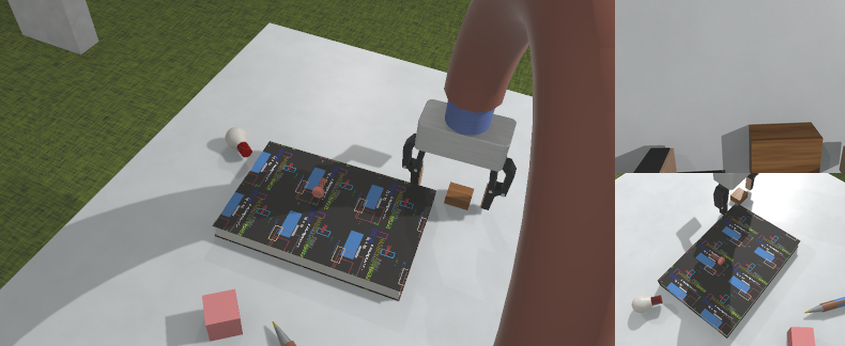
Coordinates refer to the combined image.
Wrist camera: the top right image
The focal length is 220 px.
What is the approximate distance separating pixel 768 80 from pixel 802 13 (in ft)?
0.110

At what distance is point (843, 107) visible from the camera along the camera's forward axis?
111 millimetres

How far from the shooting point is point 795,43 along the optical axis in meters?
0.101

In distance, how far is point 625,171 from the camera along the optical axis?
0.122 m

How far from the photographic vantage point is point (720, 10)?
97 mm

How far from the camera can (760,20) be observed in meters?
0.098

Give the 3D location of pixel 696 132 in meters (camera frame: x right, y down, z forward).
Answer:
(-0.017, 0.023, 0.115)

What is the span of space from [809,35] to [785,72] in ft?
0.065

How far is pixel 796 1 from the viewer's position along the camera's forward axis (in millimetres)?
96

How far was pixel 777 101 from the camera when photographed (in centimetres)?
11.0

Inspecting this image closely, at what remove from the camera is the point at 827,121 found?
0.113 m

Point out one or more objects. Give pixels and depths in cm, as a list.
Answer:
- block (784,148): 10.0 cm

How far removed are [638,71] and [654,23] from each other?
0.077ft

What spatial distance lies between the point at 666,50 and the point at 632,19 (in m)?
0.019

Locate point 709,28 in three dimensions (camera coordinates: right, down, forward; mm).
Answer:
(-9, -25, 99)
